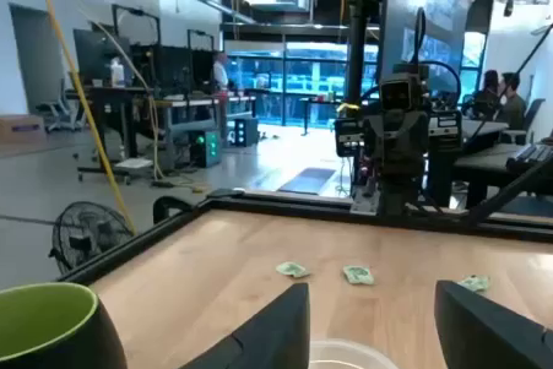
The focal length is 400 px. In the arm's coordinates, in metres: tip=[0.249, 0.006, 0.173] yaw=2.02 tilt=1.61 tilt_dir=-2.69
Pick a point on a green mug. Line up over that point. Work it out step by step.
Green mug: at (28, 336)
Going straight down, the gripper lands: below the image
Offset right in the image: about -0.205 m
Offset up in the image: about 0.125 m
Image right, in the arm's axes = (cos(yaw), sin(yaw)) = (cos(2.02), sin(2.02)) = (-0.434, 0.901)
Image up, in the arm's axes = (-sin(yaw), cos(yaw)) = (-0.901, -0.434)
Move = offset right * image right + offset up * image up = -0.205 * (-0.434, 0.901) + 0.125 * (-0.901, -0.434) = (-0.024, -0.239) m
Goal = tip + move = (0.249, 0.006) + (-0.024, -0.239) = (0.225, -0.233) m
Length of the move = sqrt((-0.024)^2 + (-0.239)^2) = 0.240 m
Lined up already (within 0.02 m)? 0.240 >= 0.02, so no
